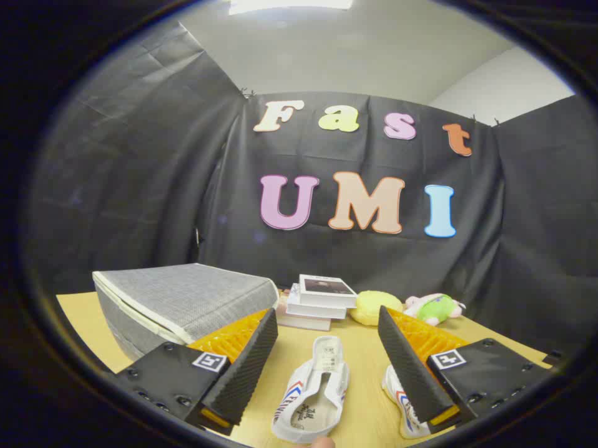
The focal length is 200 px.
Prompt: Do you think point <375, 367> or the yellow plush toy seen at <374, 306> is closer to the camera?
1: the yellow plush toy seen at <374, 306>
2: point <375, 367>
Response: 2: point <375, 367>

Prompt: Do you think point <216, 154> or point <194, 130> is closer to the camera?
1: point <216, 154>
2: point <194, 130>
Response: 2: point <194, 130>

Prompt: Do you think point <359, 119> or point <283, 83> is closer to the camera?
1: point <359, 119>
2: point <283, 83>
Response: 1: point <359, 119>

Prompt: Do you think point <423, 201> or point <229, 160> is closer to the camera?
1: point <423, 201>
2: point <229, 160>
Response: 1: point <423, 201>

